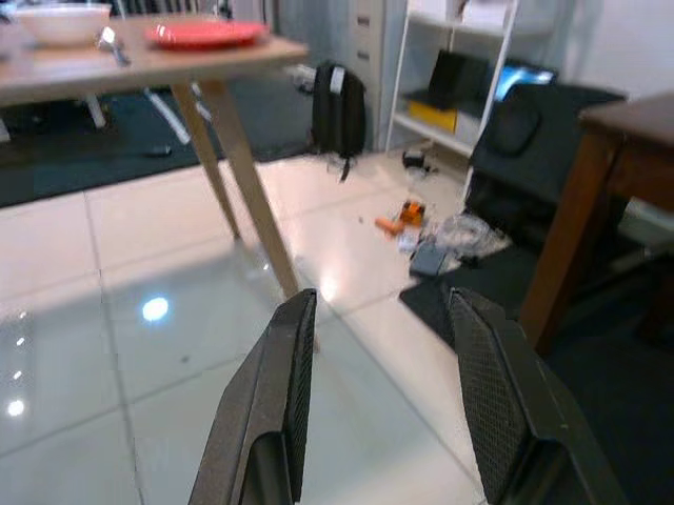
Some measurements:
The camera is separated from the point at <20, 394> by 37 inches.
Judging by eye, the point at <161, 40> is 26 inches from the camera.
Looking through the camera, the point at <320, 274> is about 50 inches away.
The camera's distance to the point at <12, 385> comes out to 38 inches.
Checking the point at <531, 325> against the point at <376, 308>, the one with less depth is the point at <531, 325>.
The depth of the point at <204, 96> is 27 inches.
